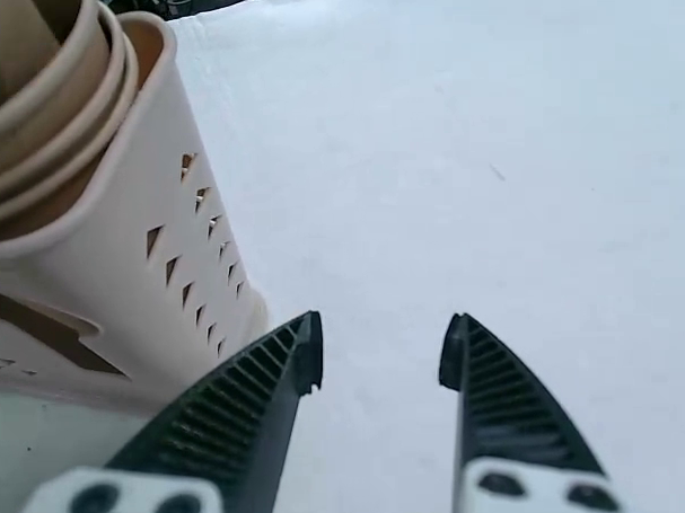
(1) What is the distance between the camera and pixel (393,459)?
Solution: 8.8 inches
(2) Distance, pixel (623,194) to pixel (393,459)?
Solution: 7.6 inches
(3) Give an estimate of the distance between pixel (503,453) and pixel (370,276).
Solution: 7.3 inches
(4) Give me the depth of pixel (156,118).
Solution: 4.9 inches
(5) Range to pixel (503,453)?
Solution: 3.4 inches
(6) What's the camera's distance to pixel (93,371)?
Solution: 7.7 inches
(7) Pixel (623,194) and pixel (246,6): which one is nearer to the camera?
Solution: pixel (623,194)
